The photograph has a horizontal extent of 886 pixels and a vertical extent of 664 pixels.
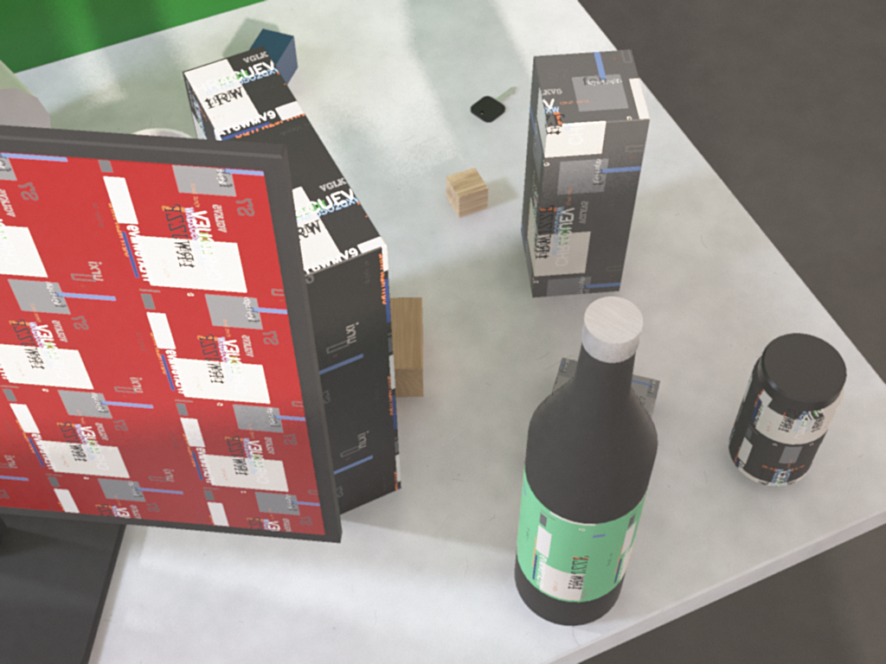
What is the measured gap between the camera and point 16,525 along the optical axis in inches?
35.49

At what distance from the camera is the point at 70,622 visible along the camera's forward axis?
858 mm

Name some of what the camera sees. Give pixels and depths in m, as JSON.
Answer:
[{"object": "box", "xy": [581, 170], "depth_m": 0.916}, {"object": "jar", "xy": [787, 409], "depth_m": 0.851}]

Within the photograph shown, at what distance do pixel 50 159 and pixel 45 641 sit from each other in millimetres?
440

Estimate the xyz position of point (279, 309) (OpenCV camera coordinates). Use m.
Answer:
(-0.077, -0.011, 0.597)

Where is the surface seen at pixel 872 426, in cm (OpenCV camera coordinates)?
(32.7, 7.2, 96.0)

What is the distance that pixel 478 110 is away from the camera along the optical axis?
1.16 meters

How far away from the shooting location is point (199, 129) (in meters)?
0.81

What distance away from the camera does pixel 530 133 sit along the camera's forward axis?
966 mm

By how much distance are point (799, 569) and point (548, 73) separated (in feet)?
3.14

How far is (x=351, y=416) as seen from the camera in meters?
0.82

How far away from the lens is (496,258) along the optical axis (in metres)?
1.06

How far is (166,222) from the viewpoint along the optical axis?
21.81 inches

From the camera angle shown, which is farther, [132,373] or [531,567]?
[531,567]

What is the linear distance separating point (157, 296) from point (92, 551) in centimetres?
35.6

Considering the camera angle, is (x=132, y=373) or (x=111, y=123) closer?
(x=132, y=373)

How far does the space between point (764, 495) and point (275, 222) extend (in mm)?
516

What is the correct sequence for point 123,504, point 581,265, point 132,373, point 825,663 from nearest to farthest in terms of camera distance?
point 132,373 < point 123,504 < point 581,265 < point 825,663
